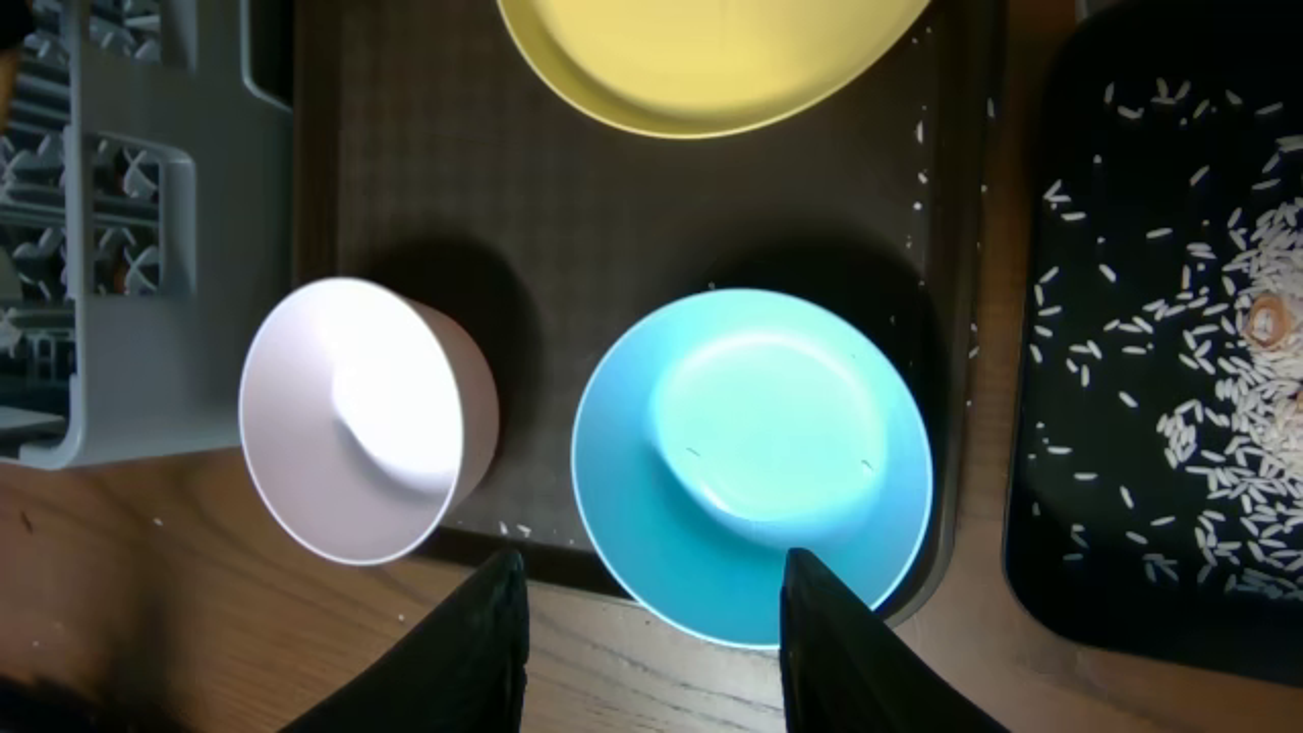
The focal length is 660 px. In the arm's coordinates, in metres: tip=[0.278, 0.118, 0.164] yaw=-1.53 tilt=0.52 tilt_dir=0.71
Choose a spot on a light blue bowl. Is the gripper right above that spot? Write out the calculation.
Light blue bowl: pixel (748, 450)
Going straight down, the gripper lands at: (794, 442)
Error right in the image ≈ -0.018 m
Error up in the image ≈ -0.004 m
Image right, in the arm's axes = (cos(yaw), sin(yaw)) = (cos(-1.53), sin(-1.53)) = (0.041, -0.999)
Image up, in the arm's axes = (-sin(yaw), cos(yaw)) = (0.999, 0.041)
Move = error right * image right + error up * image up = -0.018 * (0.041, -0.999) + (-0.004) * (0.999, 0.041) = (-0.005, 0.018) m
Target = tip + move = (0.278, 0.118) + (-0.005, 0.018) = (0.273, 0.136) m
Distance to move = sqrt((-0.005)^2 + 0.018^2) = 0.019 m
Lined up (within 0.02 m)? 0.019 < 0.02, so yes
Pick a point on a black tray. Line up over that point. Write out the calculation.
Black tray: pixel (544, 222)
Going straight down, the gripper lands at: (794, 442)
Error right in the image ≈ -0.107 m
Error up in the image ≈ 0.090 m
Image right, in the arm's axes = (cos(yaw), sin(yaw)) = (cos(-1.53), sin(-1.53)) = (0.041, -0.999)
Image up, in the arm's axes = (-sin(yaw), cos(yaw)) = (0.999, 0.041)
Move = error right * image right + error up * image up = -0.107 * (0.041, -0.999) + 0.090 * (0.999, 0.041) = (0.086, 0.111) m
Target = tip + move = (0.278, 0.118) + (0.086, 0.111) = (0.364, 0.229) m
Distance to move = sqrt(0.086^2 + 0.111^2) = 0.140 m
Lined up before moving (within 0.02 m)? 0.140 >= 0.02, so no
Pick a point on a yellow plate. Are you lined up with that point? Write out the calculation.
Yellow plate: pixel (676, 68)
Going straight down, the gripper lands at: (794, 442)
Error right in the image ≈ -0.047 m
Error up in the image ≈ 0.147 m
Image right, in the arm's axes = (cos(yaw), sin(yaw)) = (cos(-1.53), sin(-1.53)) = (0.041, -0.999)
Image up, in the arm's axes = (-sin(yaw), cos(yaw)) = (0.999, 0.041)
Move = error right * image right + error up * image up = -0.047 * (0.041, -0.999) + 0.147 * (0.999, 0.041) = (0.145, 0.053) m
Target = tip + move = (0.278, 0.118) + (0.145, 0.053) = (0.423, 0.171) m
Distance to move = sqrt(0.145^2 + 0.053^2) = 0.154 m
Lined up (within 0.02 m)? 0.154 >= 0.02, so no
